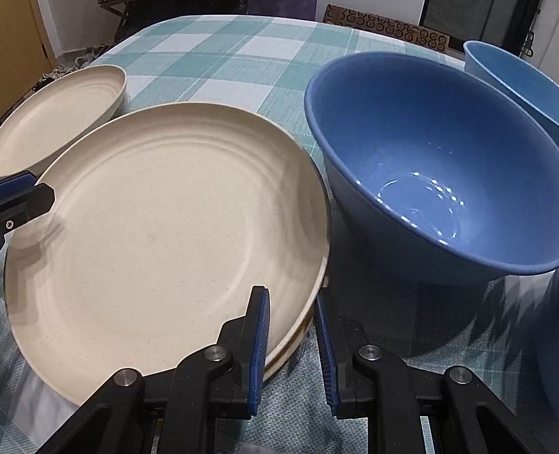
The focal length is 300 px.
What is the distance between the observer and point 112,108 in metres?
0.237

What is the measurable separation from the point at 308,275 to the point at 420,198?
109mm

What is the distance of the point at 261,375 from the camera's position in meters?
0.078

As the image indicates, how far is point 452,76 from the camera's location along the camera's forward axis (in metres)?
0.169

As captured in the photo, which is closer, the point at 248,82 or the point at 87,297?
the point at 87,297

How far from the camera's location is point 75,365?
0.110 metres

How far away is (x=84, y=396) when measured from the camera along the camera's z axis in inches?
3.75

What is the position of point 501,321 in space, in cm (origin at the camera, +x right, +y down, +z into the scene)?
(14.6, 6.4, 15.0)

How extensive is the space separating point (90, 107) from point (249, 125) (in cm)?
22.2

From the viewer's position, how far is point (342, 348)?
7.9 cm

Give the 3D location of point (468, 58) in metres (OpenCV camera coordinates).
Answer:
(0.168, -0.150, 0.195)

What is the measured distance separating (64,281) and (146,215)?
0.226ft

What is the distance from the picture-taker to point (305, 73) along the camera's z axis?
30.8 centimetres

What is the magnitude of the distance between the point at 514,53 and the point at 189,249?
2.044 meters

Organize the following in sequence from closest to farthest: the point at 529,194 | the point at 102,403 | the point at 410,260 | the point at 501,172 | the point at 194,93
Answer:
the point at 102,403
the point at 410,260
the point at 529,194
the point at 501,172
the point at 194,93

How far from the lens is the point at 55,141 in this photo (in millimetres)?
242

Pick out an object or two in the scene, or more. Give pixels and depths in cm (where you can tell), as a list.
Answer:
- lighter blue bowl [529,102]
- large blue bowl [441,179]: 19.5 cm

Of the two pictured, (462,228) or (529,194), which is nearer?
(529,194)
